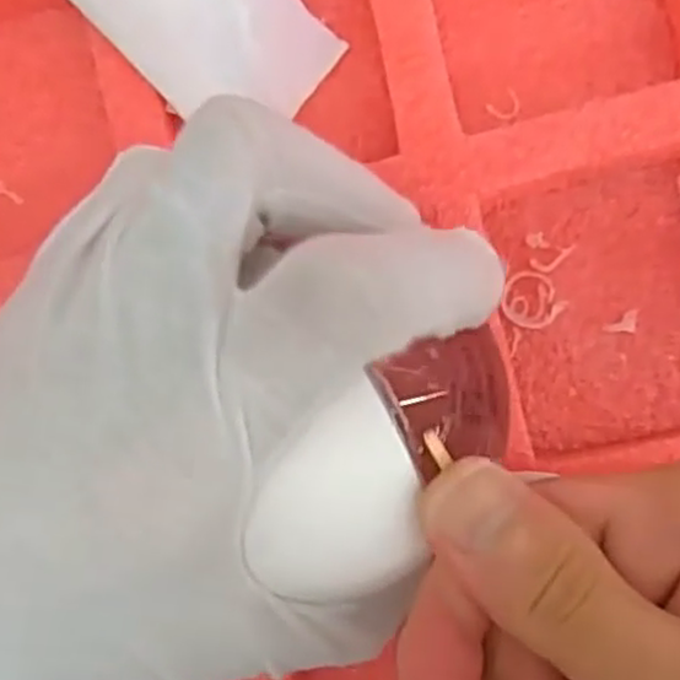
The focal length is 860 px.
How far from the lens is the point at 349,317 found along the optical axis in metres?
0.129

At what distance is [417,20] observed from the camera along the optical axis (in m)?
0.210

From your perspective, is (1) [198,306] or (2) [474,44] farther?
(2) [474,44]

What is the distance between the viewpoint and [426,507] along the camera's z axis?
0.492 feet

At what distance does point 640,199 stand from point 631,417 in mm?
54

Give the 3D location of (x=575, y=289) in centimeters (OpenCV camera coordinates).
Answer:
(5.8, -1.2, 21.6)

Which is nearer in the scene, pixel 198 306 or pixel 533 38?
pixel 198 306

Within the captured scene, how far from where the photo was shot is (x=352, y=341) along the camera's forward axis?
0.131m

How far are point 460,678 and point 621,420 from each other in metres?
0.089

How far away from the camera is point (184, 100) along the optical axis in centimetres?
21.8

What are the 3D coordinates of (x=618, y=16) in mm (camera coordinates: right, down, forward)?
(68, -78, 217)

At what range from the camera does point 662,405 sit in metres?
0.213

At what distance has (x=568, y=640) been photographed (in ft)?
0.462

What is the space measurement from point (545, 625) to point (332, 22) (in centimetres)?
15.7

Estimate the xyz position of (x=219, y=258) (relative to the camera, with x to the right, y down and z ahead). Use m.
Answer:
(-0.019, -0.013, 0.138)

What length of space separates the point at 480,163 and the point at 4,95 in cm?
12.9

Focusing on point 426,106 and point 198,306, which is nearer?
point 198,306

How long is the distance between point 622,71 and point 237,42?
0.095 meters

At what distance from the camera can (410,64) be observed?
0.209 m

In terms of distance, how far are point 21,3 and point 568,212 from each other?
14.8cm

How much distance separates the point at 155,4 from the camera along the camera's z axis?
0.218m
